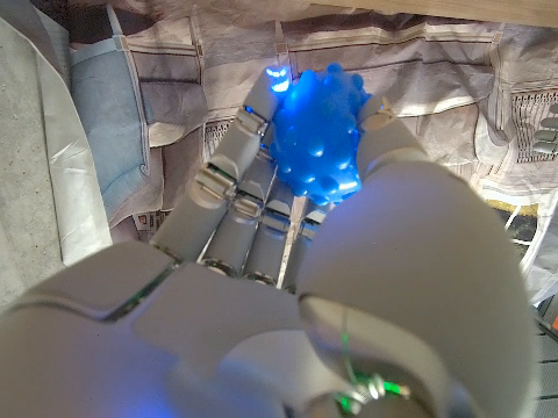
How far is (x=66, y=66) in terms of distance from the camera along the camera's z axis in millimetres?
561

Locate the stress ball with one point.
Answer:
[319,146]

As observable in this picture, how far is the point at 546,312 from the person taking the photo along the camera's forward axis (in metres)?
1.852

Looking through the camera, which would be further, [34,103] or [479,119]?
[479,119]

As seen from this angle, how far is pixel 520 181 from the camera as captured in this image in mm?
753

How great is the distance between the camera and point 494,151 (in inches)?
28.46

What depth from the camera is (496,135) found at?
70.9 cm

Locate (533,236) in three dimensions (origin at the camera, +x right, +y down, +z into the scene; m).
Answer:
(0.802, 0.081, 0.811)

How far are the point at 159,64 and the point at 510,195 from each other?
3.340 feet

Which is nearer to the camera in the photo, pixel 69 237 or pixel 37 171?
pixel 37 171

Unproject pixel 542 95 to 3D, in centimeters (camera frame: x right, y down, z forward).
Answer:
(70.9, -28.1, 70.3)

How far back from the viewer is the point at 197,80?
1.976 feet

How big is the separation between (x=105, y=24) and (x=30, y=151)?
0.291 m

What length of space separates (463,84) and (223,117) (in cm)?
62.0

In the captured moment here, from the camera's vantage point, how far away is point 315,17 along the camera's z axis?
59.7cm

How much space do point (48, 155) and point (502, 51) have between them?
1.136 metres

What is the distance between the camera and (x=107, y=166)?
620mm

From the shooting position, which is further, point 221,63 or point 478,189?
point 478,189
